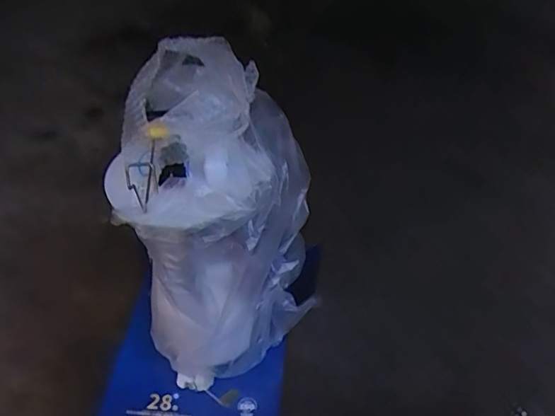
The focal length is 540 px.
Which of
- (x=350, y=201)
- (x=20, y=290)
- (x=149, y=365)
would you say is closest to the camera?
(x=149, y=365)

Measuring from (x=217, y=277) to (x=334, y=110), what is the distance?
1110mm

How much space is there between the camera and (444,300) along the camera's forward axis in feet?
3.46

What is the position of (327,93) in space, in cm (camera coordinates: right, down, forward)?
(14.2, -32.5, 152.0)

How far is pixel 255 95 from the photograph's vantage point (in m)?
0.57

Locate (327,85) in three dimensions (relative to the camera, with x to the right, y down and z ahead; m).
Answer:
(0.141, -0.345, 1.512)

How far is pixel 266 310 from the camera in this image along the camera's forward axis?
24.62 inches

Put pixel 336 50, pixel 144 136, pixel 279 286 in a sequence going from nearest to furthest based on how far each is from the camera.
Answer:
pixel 144 136, pixel 279 286, pixel 336 50

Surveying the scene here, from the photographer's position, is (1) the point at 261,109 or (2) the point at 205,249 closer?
(2) the point at 205,249

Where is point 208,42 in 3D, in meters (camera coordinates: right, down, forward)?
(-0.065, -0.155, 0.501)

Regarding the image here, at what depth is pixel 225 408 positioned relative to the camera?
66.0cm

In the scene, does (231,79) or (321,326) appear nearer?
(231,79)

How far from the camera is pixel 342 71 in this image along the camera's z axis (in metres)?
1.50

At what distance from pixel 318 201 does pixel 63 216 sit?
853 mm

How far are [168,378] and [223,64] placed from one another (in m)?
0.41

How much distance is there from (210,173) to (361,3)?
3.443 ft

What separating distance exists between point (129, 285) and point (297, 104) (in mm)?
685

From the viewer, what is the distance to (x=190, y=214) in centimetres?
48.2

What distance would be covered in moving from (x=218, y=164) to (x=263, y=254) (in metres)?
0.11

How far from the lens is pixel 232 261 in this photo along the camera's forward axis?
567 millimetres

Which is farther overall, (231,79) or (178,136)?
(178,136)

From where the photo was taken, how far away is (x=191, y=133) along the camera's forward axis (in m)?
0.53

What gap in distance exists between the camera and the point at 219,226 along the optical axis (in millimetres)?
487
